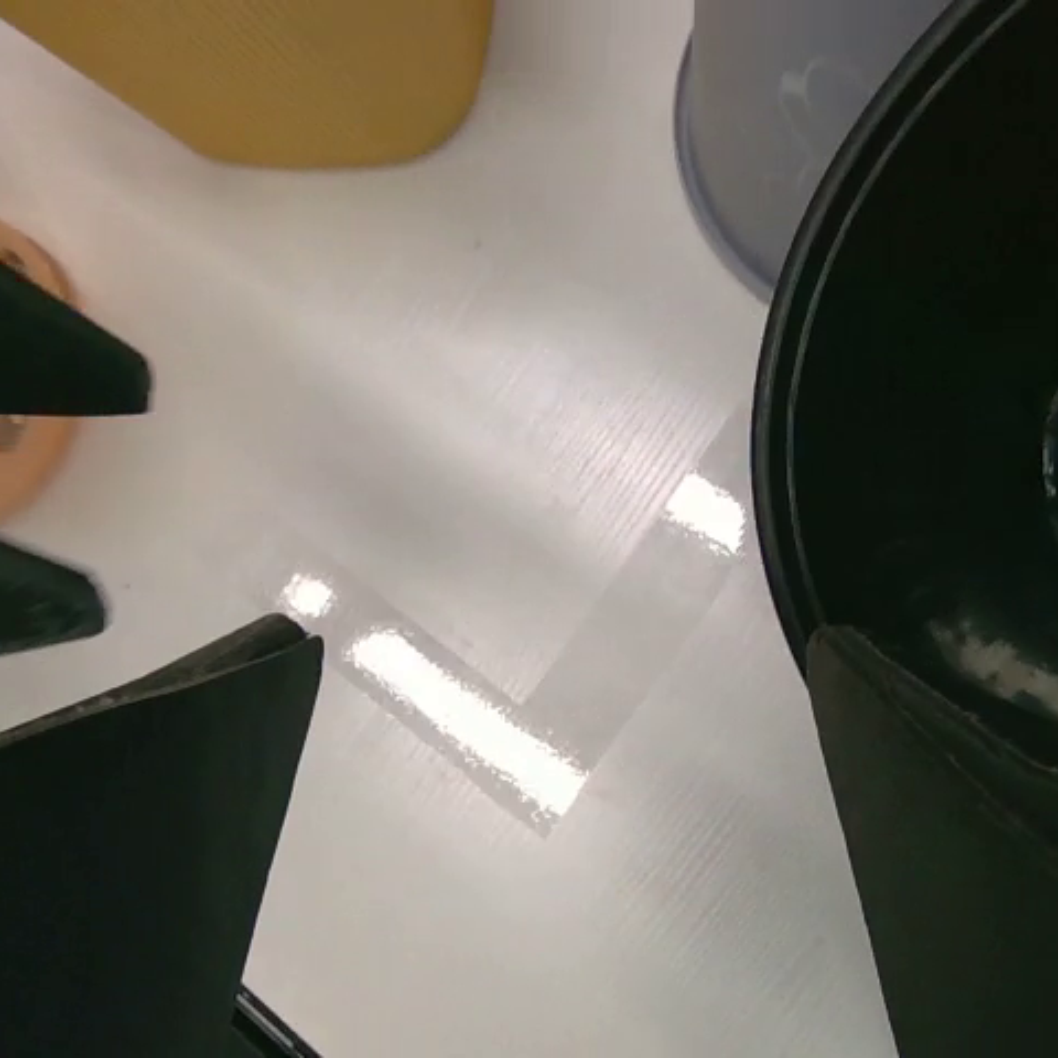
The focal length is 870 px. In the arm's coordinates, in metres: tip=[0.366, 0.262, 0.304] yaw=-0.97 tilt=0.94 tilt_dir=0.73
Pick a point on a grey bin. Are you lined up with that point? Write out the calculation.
Grey bin: at (779, 78)
Spot straight below the gripper: (670, 593)
Error right in the image ≈ 0.046 m
Error up in the image ≈ 0.181 m
Image right, in the arm's axes = (cos(yaw), sin(yaw)) = (cos(-0.97), sin(-0.97)) = (0.565, -0.825)
Image up, in the arm's axes = (-sin(yaw), cos(yaw)) = (0.825, 0.565)
Move = error right × image right + error up × image up = 0.046 × (0.565, -0.825) + 0.181 × (0.825, 0.565) = (0.175, 0.064) m
Goal = tip + move = (0.366, 0.262) + (0.175, 0.064) = (0.541, 0.326) m
Distance to move = √(0.175² + 0.064²) = 0.186 m
Lined up (within 0.02 m)? 0.186 ≥ 0.02, so no
